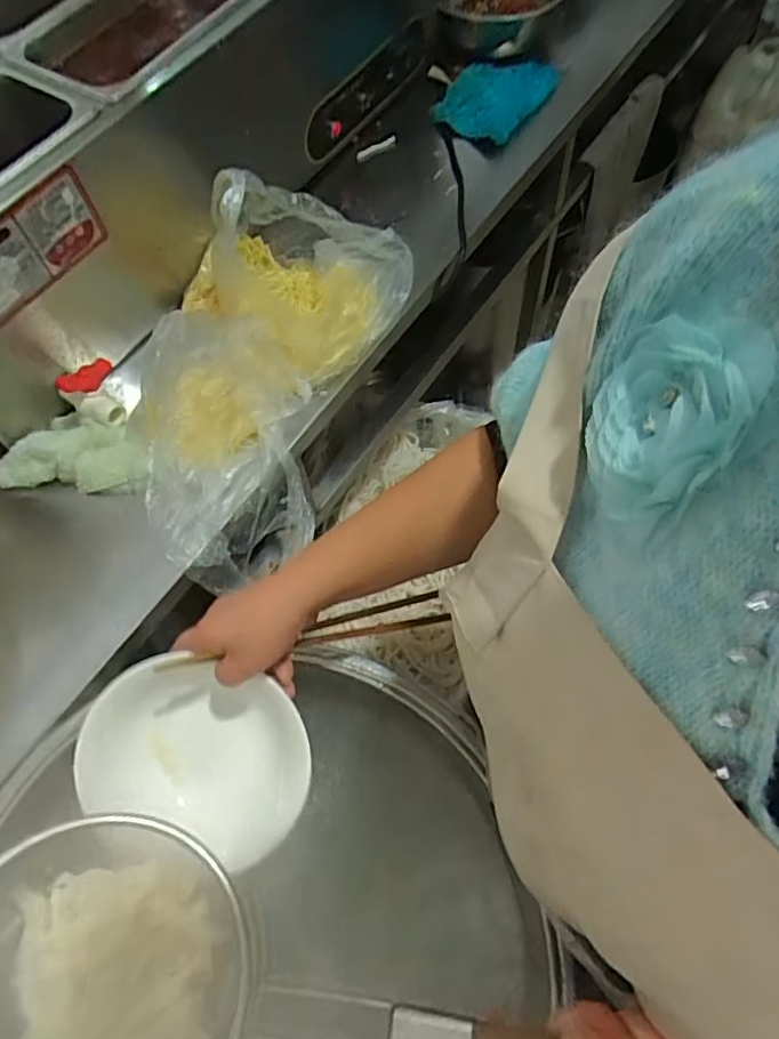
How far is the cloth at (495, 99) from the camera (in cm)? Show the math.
Edge pixels: (435, 104), (545, 104)
Physical size ~ 14.6 cm
Size in the image = 545 - 435 = 110 px
Focal length ~ 650 px
Depth = focal length * physical size / size in the image = 650 * 14.6 / 110 = 86.3 cm
